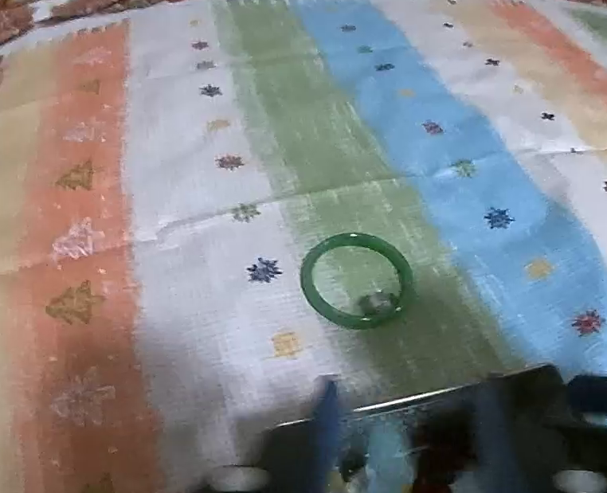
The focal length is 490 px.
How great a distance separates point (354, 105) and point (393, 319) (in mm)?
245

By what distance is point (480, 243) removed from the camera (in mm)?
352

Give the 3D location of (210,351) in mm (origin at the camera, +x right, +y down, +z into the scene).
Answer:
(-57, 62, 288)

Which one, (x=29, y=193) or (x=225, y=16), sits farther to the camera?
(x=225, y=16)

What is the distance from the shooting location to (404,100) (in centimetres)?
47.5

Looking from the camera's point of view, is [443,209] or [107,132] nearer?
[443,209]

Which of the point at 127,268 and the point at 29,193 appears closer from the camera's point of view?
the point at 127,268

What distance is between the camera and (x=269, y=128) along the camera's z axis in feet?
1.436

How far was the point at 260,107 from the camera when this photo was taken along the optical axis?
46.0cm

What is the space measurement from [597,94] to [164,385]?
0.592 meters

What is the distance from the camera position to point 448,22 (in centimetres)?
62.4

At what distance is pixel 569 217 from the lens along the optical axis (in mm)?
366

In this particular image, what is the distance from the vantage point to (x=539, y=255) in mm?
341

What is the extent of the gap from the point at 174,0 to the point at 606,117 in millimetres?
605

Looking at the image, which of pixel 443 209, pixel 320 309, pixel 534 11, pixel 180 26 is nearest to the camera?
pixel 320 309

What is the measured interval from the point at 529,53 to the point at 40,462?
0.690 meters

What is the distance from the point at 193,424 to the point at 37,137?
33.9 centimetres

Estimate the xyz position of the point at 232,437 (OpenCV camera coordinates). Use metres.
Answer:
(-0.042, 0.102, 0.251)

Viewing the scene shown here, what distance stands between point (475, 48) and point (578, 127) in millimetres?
183

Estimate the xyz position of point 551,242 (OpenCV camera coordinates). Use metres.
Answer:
(0.193, -0.005, 0.348)

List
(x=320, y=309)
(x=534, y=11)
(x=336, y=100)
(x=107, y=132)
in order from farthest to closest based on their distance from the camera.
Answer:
(x=534, y=11) > (x=336, y=100) > (x=107, y=132) > (x=320, y=309)

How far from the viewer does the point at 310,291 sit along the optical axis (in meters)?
0.319

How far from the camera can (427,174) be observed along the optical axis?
402 mm
